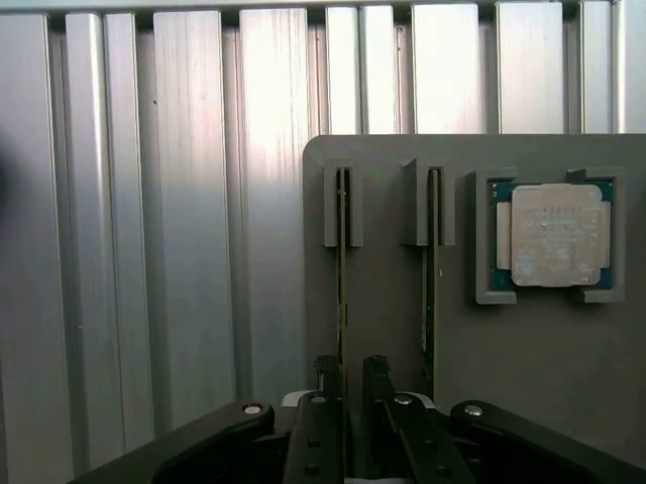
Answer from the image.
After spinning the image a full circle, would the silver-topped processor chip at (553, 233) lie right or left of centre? Right
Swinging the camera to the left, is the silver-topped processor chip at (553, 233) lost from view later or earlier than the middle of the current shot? Earlier
